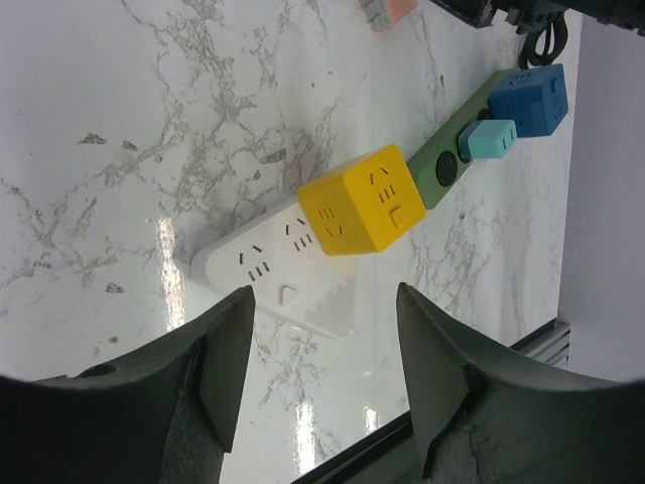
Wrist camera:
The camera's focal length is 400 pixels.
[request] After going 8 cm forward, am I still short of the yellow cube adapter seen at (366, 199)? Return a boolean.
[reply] True
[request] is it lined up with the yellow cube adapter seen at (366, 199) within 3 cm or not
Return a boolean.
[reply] False
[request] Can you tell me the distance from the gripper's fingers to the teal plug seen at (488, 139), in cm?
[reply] Approximately 31.3 cm
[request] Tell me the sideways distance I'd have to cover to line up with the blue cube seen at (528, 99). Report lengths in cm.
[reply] 21.5 cm to the right
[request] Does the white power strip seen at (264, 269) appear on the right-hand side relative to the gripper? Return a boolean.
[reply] False
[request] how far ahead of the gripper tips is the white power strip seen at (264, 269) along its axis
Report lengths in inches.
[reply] Approximately 3.3 in
